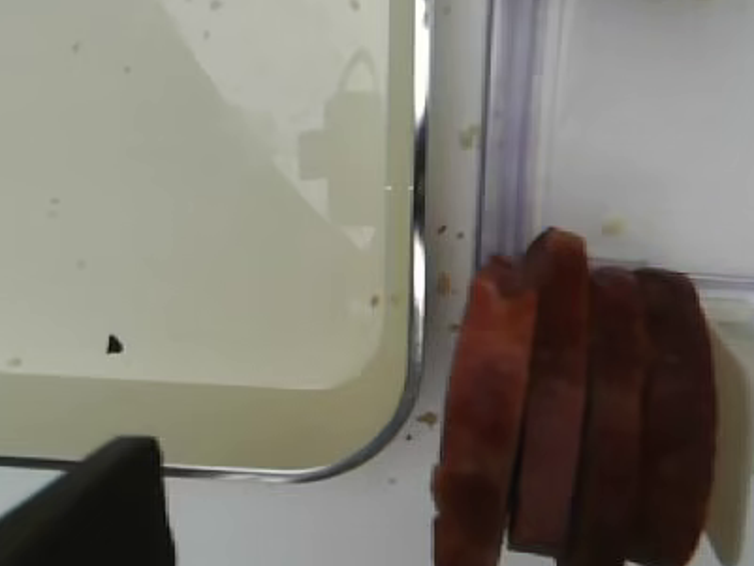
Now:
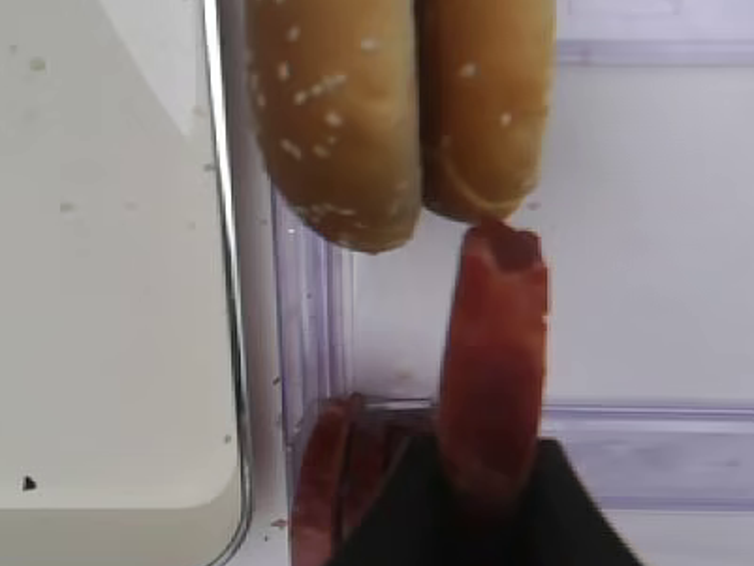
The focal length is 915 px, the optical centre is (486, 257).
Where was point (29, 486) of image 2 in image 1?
[114, 347]
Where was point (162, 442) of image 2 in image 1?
[291, 303]
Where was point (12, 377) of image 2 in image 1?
[105, 204]
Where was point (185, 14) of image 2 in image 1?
out of view
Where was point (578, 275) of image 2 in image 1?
out of view
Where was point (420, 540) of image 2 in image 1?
on the gripper
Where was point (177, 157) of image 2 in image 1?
out of view
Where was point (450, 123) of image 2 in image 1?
out of view
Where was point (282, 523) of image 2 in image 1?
[432, 420]
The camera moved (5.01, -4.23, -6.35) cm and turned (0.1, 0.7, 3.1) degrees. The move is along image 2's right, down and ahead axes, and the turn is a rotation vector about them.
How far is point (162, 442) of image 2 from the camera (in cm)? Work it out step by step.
In image 1: (291, 303)
Lens distortion: small
Corrected for the turn = (291, 303) rotated by (-0.1, -0.7, -3.1) degrees = (282, 316)
Disparity in y = 316 - 442 = -126 px
Pixels from centre = 316 - 257 = 59 px
Depth = (focal length × move down - pixels from centre × move ahead) / disparity = (915 × (-4.23) - 59 × (-6.35)) / (-126) = (-3870.45 - (-374.65)) / (-126) = -3495.8 / (-126) = 27.7 cm
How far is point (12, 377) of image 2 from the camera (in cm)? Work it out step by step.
In image 1: (105, 204)
Lens distortion: small
Corrected for the turn = (105, 204) rotated by (-0.1, -0.7, -3.1) degrees = (90, 226)
Disparity in y = 226 - 377 = -151 px
Pixels from centre = 226 - 257 = -31 px
Depth = (focal length × move down - pixels from centre × move ahead) / disparity = (915 × (-4.23) - (-31) × (-6.35)) / (-151) = (-3870.45 - 196.85) / (-151) = -4067.3 / (-151) = 26.9 cm
